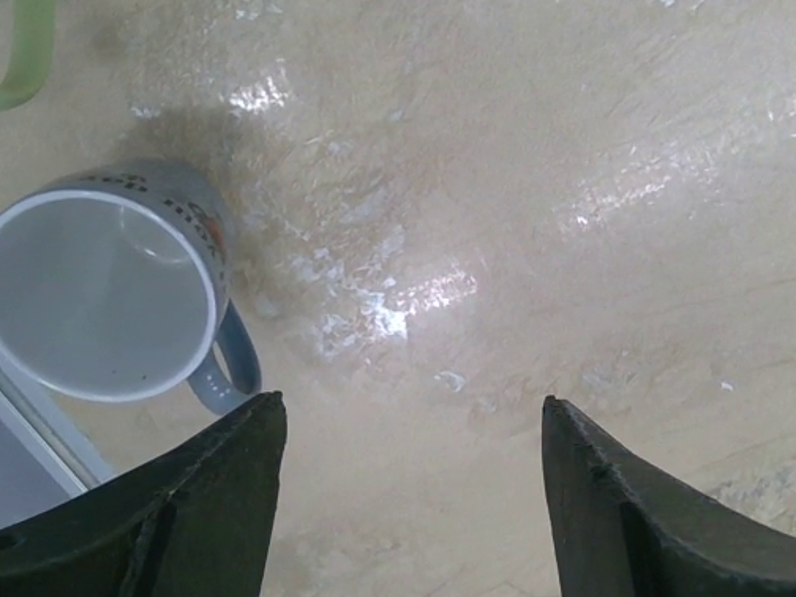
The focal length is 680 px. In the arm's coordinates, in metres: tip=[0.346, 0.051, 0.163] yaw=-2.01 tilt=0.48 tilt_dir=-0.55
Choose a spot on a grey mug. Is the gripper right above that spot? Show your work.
Grey mug: at (93, 294)
Where the gripper would land: (407, 229)
Error right in the picture ~ -0.106 m
Error up in the picture ~ -0.005 m
Picture right, in the arm's axes = (cos(yaw), sin(yaw)) = (cos(-2.01), sin(-2.01)) = (-0.425, -0.905)
Picture up, in the arm's axes = (-sin(yaw), cos(yaw)) = (0.905, -0.425)
Move = error right * picture right + error up * picture up = -0.106 * (-0.425, -0.905) + (-0.005) * (0.905, -0.425) = (0.041, 0.098) m
Target = tip + move = (0.346, 0.051) + (0.041, 0.098) = (0.387, 0.149) m
Length of the move = sqrt(0.041**2 + 0.098**2) = 0.106 m
Lined up (within 0.02 m)? 0.106 >= 0.02, so no
